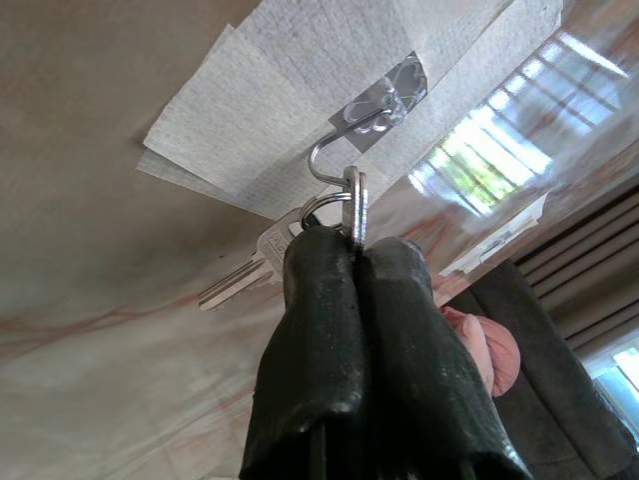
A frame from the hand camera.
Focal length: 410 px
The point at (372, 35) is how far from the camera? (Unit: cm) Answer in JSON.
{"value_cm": 8.4}
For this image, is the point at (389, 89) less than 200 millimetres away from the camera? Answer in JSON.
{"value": true}
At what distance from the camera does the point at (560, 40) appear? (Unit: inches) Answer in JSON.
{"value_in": 4.9}
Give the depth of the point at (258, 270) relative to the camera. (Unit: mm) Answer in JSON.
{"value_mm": 114}
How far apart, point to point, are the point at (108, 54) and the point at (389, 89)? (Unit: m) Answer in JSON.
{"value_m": 0.064}
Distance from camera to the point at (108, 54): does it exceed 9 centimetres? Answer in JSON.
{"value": false}
